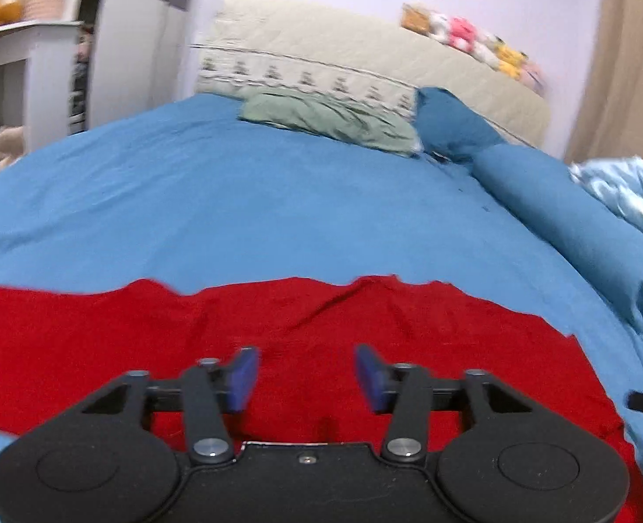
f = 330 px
Input: Estimate the distance between the camera and the spot at pixel (208, 292).
Output: 0.258 m.
Input: how far away is the spot at pixel (254, 5) from the camera in this shot
Output: 1.136 m.
Input: Of the spot at pixel (170, 278) and the spot at pixel (144, 326), which has the smaller depth?
Output: The spot at pixel (144, 326) is nearer the lens.
Input: Depth estimate for the spot at pixel (567, 136), please.
Output: Looks like 1.280 m.
Input: The spot at pixel (400, 313) — depth?
Output: Around 0.302 m.
